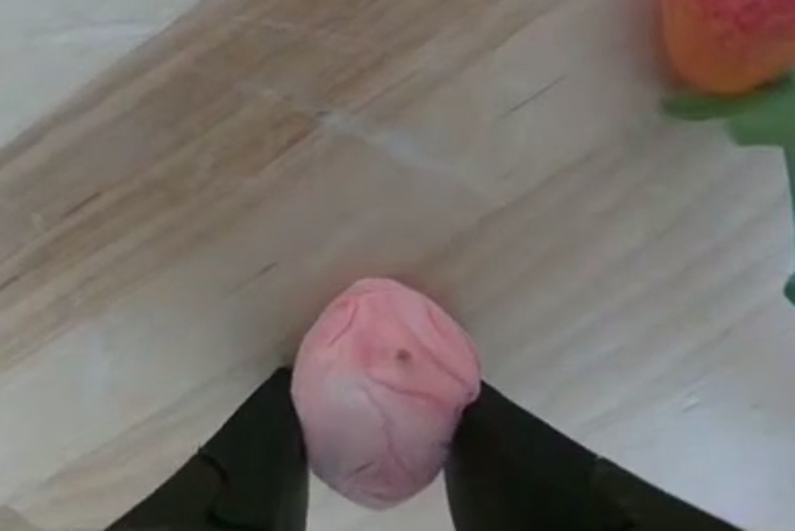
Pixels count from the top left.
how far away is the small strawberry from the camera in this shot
About 7.2 cm.

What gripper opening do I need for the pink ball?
About 2.3 cm.

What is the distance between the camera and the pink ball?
About 8.4 cm.

